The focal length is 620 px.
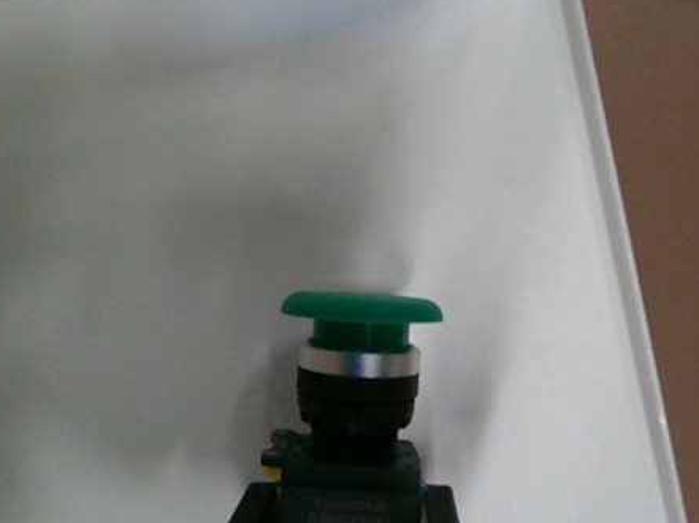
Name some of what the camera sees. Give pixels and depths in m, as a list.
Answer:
- button (355, 390): 0.138 m

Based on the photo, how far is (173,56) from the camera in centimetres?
18.5

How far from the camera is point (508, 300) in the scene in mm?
186

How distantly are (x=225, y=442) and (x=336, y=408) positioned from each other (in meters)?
0.054

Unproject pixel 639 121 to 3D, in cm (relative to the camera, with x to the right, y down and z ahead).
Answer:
(12.6, -6.1, 26.1)

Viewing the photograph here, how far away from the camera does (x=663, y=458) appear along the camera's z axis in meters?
0.187

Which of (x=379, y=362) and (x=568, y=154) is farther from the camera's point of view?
(x=568, y=154)

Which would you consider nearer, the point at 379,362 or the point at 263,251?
the point at 379,362

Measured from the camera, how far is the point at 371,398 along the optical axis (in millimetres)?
138

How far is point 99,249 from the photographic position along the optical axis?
0.179 metres

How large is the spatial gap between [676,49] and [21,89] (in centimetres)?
25.3

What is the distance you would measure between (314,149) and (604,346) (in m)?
0.109

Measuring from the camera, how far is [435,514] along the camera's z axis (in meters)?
0.135

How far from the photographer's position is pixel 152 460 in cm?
17.5

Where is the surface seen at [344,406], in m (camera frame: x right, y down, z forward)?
(-0.001, 0.033, 0.138)

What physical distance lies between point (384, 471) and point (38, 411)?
0.334 feet

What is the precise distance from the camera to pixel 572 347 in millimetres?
186
